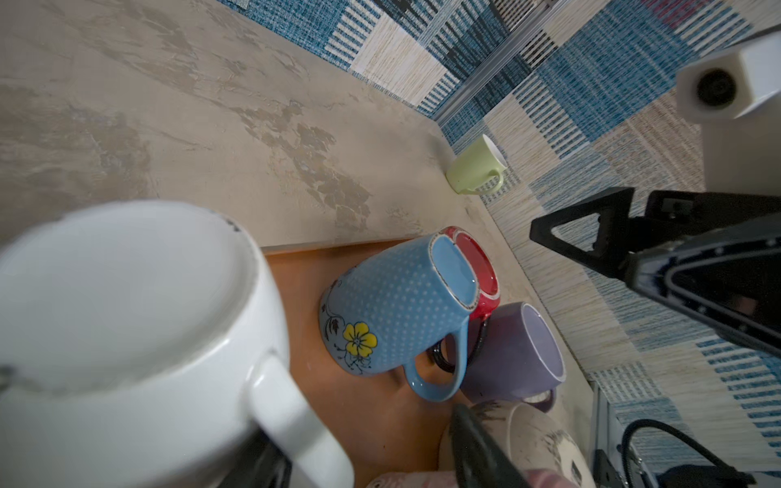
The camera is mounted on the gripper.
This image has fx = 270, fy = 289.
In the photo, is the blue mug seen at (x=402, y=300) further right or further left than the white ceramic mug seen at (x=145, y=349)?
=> Right.
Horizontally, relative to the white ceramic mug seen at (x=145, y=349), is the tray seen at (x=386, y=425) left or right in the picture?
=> Right.
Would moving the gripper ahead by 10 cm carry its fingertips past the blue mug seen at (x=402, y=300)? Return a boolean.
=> True
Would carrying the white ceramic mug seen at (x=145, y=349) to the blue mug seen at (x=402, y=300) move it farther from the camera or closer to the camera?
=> Farther.
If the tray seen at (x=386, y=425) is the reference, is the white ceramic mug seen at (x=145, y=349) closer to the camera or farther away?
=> Closer.
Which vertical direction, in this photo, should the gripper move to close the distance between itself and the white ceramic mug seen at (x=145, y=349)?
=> Up.
